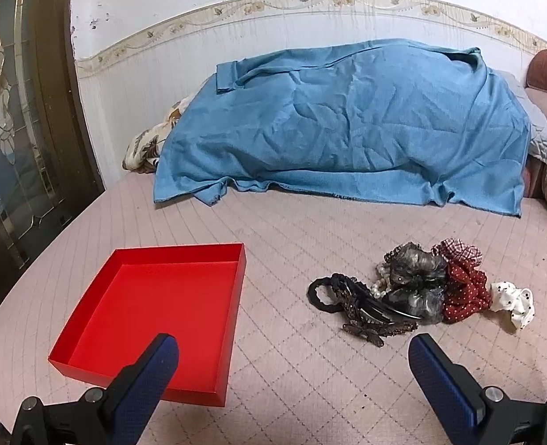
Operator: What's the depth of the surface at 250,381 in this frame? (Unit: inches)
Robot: 9.6 inches.
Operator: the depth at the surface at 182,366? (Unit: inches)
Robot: 10.2 inches.
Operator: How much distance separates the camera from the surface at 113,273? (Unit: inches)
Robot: 15.8 inches.
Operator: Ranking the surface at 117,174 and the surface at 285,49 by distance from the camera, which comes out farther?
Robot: The surface at 117,174.
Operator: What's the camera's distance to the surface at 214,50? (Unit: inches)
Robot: 32.7 inches.
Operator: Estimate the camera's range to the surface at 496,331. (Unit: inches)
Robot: 9.6 inches.
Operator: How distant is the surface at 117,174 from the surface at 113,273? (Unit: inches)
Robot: 38.5 inches.
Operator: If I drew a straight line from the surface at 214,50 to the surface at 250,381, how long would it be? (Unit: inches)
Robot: 39.6 inches.
